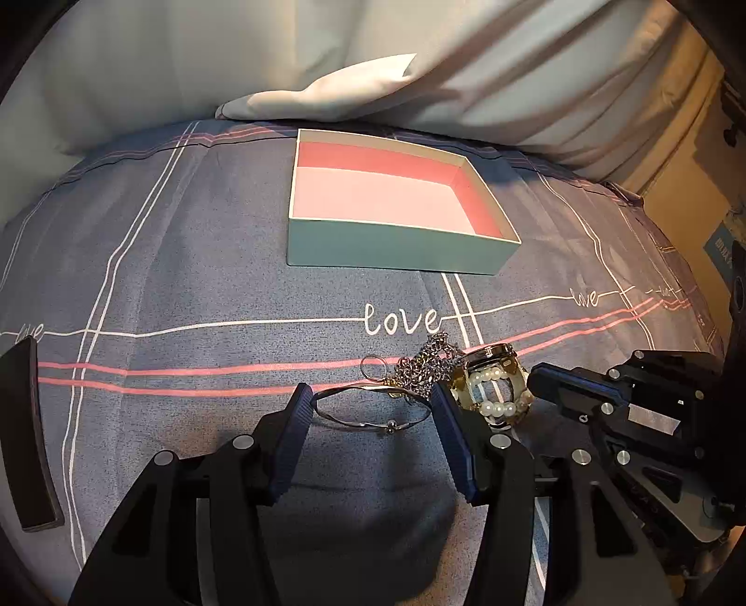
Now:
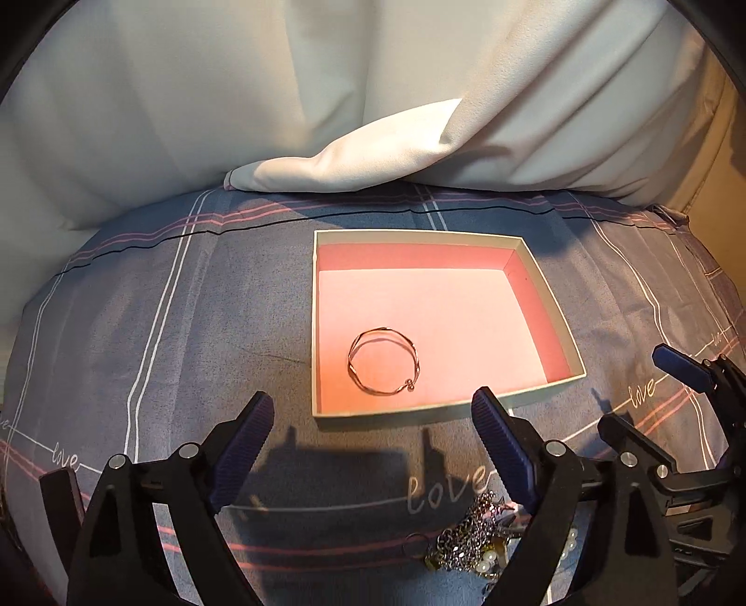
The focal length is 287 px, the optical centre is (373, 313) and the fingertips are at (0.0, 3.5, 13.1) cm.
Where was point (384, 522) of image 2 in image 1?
[342, 340]
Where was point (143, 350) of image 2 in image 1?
[131, 223]
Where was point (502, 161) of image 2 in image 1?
[454, 103]
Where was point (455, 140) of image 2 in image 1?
[414, 72]
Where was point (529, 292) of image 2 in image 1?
[471, 196]
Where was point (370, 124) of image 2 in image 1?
[351, 66]
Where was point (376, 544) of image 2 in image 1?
[335, 362]
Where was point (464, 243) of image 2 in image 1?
[418, 155]
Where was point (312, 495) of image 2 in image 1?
[276, 311]
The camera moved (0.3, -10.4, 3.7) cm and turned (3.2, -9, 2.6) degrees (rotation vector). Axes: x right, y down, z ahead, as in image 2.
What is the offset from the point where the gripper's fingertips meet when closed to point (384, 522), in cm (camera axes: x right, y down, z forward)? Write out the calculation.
In image 1: (342, 340)
Lens distortion: too large to triangulate
Depth ≈ 14.6 cm
Right of the camera ≈ 0.7 cm
Down from the camera ≈ 13.2 cm
Offset = (right, down, depth) - fingertips = (0.7, 13.2, 14.6) - (0.0, 3.5, 13.1) = (0.7, 9.7, 1.5) cm
Would closing now pinch that exact spot? no
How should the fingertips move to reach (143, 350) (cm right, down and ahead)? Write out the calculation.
In image 1: (131, 223)
Lens distortion: too large to triangulate
Depth ≈ 20.5 cm
Right of the camera ≈ -21.7 cm
Down from the camera ≈ 3.5 cm
Offset = (right, down, depth) - fingertips = (-21.7, 3.5, 20.5) - (0.0, 3.5, 13.1) = (-21.7, 0.0, 7.4) cm
Would closing now pinch that exact spot? no
